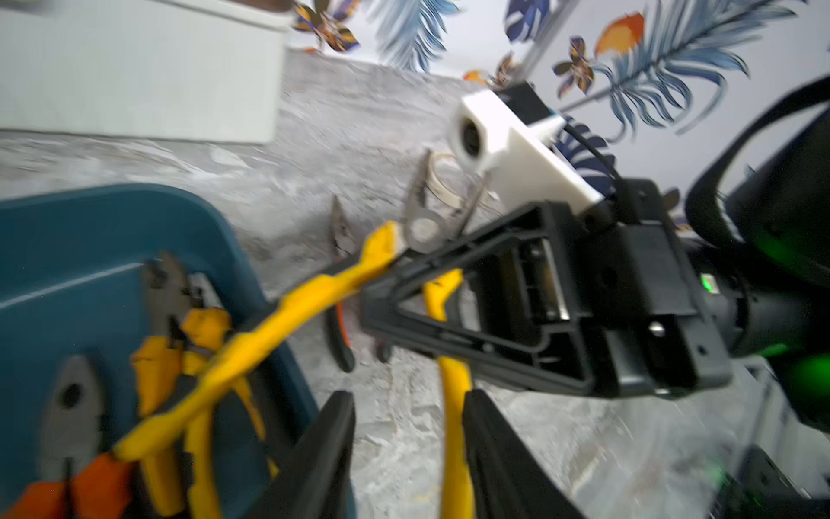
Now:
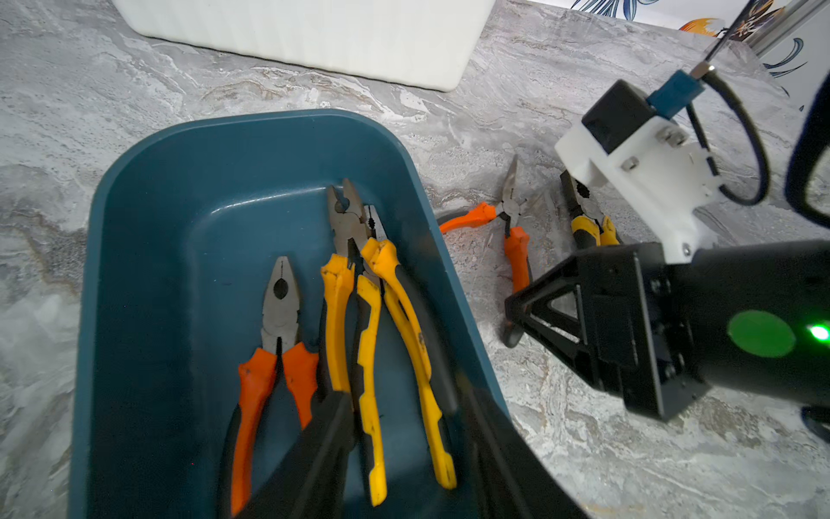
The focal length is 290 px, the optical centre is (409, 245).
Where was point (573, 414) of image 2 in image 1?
[418, 409]
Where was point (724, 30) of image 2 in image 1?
[490, 77]
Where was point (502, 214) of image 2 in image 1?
[340, 251]
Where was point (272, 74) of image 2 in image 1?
[23, 147]
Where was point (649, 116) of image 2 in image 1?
moved
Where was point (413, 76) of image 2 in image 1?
[221, 133]
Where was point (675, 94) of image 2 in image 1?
moved
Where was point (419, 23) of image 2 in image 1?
[209, 87]
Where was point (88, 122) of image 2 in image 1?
out of view
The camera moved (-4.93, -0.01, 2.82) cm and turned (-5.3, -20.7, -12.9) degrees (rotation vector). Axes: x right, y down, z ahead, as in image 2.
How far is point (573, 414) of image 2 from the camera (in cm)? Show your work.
Match in image 1: (418, 409)
Lens distortion: small, but non-square pixels can throw off triangulation
Depth ≈ 20.7 cm
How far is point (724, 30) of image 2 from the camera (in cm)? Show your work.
Match in image 1: (490, 77)
Lens distortion: small, but non-square pixels can throw off triangulation
Depth ≈ 53.2 cm
